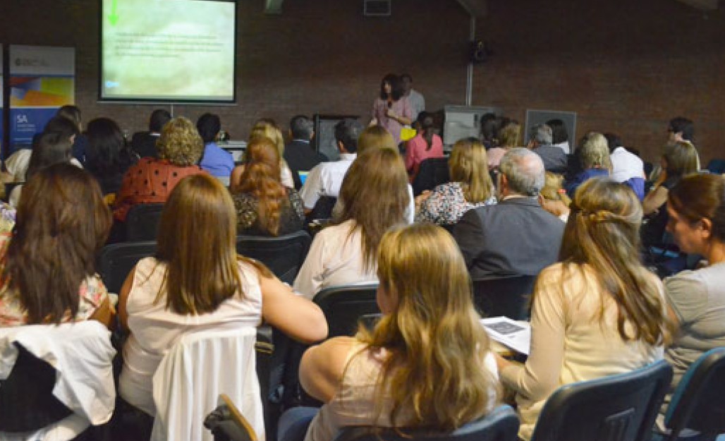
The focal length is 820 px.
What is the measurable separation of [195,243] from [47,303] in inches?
19.6

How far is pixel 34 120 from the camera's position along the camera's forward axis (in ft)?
32.6

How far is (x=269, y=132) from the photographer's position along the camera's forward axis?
568cm

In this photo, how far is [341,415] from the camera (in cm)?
189

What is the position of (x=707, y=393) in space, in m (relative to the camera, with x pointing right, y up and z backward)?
(1.04, -0.52, -2.51)

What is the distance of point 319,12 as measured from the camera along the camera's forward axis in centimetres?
1198

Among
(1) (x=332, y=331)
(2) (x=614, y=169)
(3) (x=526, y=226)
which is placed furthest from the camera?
(2) (x=614, y=169)

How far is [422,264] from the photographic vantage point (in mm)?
1839

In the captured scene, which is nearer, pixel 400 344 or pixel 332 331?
pixel 400 344

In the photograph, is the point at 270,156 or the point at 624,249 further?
the point at 270,156

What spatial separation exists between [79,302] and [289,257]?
146 centimetres

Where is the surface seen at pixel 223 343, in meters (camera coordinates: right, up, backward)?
(-0.39, -0.34, -2.30)

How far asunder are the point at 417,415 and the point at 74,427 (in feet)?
4.16

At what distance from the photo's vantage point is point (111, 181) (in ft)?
16.6

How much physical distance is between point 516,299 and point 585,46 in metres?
8.49

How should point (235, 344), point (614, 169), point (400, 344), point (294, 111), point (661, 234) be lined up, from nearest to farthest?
point (400, 344), point (235, 344), point (661, 234), point (614, 169), point (294, 111)

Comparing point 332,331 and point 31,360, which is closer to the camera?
point 31,360

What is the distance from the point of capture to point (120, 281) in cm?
358

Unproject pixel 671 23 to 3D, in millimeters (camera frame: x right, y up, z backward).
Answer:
(3785, 2410, -10174)

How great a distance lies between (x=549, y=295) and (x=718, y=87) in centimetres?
837

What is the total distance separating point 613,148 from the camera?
24.6 feet

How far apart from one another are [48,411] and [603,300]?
1646mm

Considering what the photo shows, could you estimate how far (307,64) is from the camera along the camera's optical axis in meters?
12.1
